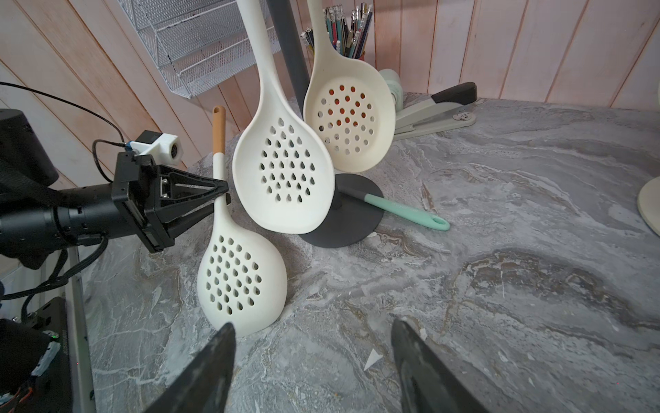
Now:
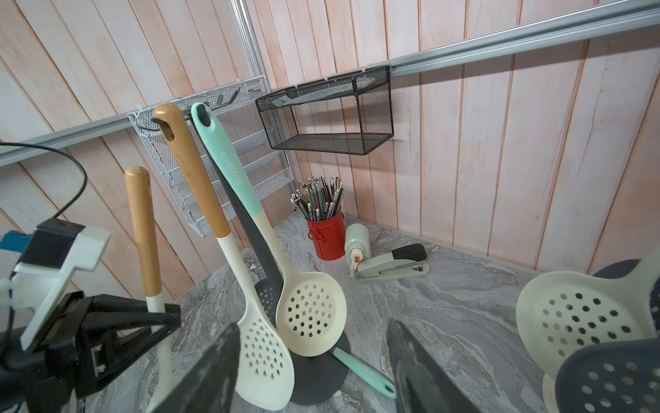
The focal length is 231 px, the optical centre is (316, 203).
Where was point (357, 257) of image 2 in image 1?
hidden
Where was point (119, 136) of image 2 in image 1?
out of view
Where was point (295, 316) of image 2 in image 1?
[327, 124]
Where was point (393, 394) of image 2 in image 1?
[444, 226]
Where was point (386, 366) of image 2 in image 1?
[430, 206]
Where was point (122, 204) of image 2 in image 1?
[76, 49]
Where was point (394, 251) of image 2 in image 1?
[435, 95]
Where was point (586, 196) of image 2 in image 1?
out of view
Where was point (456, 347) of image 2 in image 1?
[518, 181]
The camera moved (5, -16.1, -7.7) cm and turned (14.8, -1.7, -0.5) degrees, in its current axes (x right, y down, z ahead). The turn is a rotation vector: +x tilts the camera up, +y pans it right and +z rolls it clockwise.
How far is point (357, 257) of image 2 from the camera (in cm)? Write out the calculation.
Same point in image 1: hidden, so can't triangulate
Depth ~ 50.0 cm
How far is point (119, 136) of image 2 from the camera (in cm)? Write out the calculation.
Same point in image 1: out of view, so can't triangulate
Depth ~ 56.9 cm
